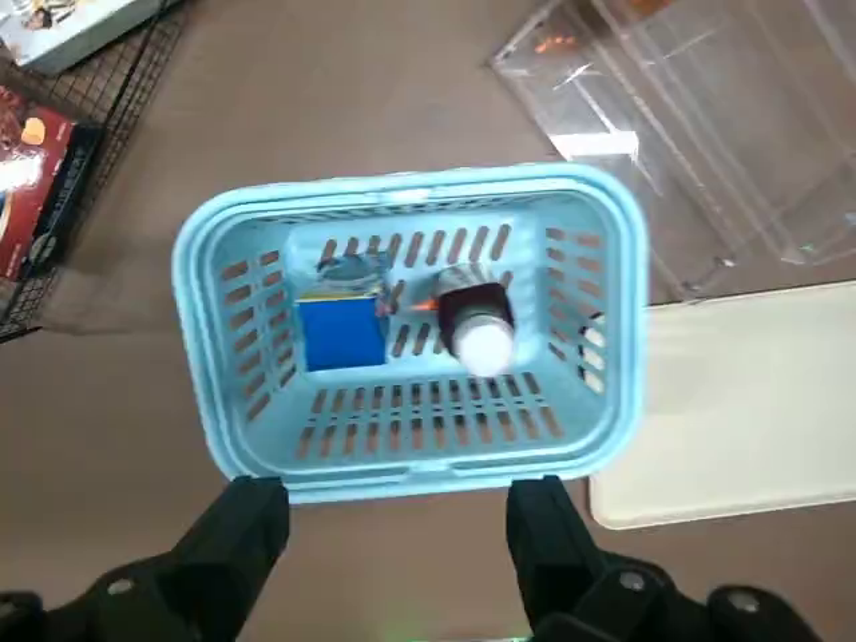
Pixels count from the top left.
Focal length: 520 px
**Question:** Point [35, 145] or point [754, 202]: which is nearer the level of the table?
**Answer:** Point [754, 202].

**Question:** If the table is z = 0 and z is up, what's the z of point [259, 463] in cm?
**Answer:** 16.4 cm.

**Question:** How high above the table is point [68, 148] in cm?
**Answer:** 5.9 cm.

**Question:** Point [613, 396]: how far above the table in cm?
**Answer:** 16.5 cm.

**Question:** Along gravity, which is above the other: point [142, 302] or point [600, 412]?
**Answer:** Point [600, 412].

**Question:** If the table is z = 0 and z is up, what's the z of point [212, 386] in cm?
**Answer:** 17.7 cm.

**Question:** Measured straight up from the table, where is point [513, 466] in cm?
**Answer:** 17.6 cm.

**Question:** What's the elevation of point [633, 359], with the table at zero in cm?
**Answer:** 17.7 cm.

